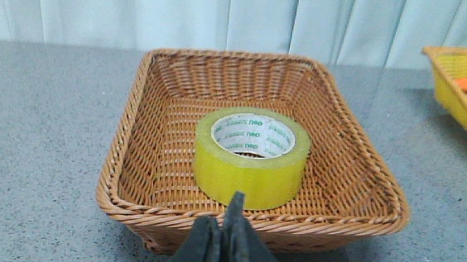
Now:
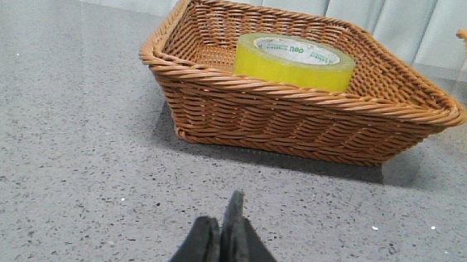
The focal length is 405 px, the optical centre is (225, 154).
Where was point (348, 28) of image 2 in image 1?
[310, 66]
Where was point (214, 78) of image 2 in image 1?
[167, 223]
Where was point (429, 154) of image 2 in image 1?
hidden
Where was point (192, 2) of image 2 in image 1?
[154, 57]
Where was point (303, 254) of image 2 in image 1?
out of view
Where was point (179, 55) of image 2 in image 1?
[141, 146]
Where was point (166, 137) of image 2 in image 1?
[134, 250]
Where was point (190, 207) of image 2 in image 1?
out of view
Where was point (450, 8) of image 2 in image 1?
[417, 13]
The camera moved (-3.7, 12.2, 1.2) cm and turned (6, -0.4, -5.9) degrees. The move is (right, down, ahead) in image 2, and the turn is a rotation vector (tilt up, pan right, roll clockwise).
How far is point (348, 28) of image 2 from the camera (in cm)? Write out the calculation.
Same point in image 1: (310, 66)
Lens distortion: small
Without the rotation = (310, 66) rotated by (-6, 0.4, 5.9) degrees = (318, 119)
Parallax in y = 119 - 28 = 91 px
Pixels from centre = 119 - 154 = -35 px
Depth = (focal length * move down - pixels from centre * move ahead) / parallax = (405 * 12.2 - (-35) * 1.2) / 91 = (4941 - (-42)) / 91 = 4983 / 91 = 54.8 cm
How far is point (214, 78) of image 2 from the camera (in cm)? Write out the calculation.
Same point in image 1: (167, 223)
Lens distortion: small
Without the rotation = (167, 223) rotated by (-6, 0.4, 5.9) degrees = (159, 261)
Parallax in y = 261 - 78 = 183 px
Pixels from centre = 261 - 154 = 107 px
Depth = (focal length * move down - pixels from centre * move ahead) / parallax = (405 * 12.2 - 107 * 1.2) / 183 = (4941 - 128.4) / 183 = 4812.6 / 183 = 26.3 cm
